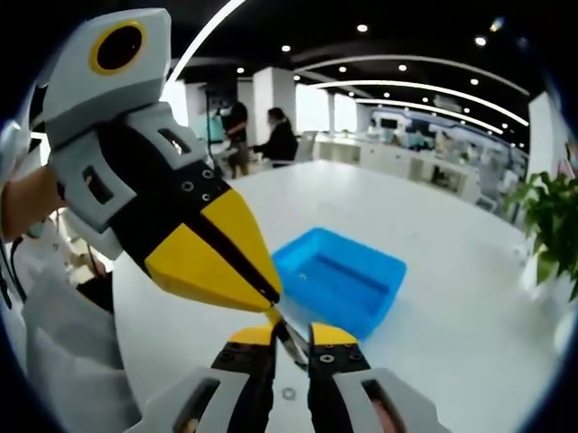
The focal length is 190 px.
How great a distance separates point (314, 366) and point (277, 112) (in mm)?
1995

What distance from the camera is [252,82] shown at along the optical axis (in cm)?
309.0

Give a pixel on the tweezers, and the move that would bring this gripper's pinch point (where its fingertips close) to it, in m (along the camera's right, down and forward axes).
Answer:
[287,341], offset (-0.006, -0.005, -0.041)

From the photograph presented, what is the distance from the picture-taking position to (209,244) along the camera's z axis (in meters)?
0.07

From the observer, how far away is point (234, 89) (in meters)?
1.39

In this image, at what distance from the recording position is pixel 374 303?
0.25 metres

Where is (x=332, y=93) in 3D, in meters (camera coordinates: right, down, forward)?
(1.033, -3.419, 3.876)

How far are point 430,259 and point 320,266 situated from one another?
238 mm

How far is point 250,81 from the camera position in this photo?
3065 millimetres

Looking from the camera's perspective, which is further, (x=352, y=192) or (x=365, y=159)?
(x=365, y=159)

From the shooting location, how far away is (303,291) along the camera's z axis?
0.790 ft

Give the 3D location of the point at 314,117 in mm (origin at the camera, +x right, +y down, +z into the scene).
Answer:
(529, -2565, 3875)

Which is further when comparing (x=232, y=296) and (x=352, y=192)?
(x=352, y=192)

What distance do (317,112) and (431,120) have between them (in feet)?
9.14

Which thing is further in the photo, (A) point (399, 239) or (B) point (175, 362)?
(A) point (399, 239)

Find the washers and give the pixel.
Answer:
[289,393]

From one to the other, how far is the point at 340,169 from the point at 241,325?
0.89 metres

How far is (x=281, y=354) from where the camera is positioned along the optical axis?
19.0 cm

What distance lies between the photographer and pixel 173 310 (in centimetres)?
23.5
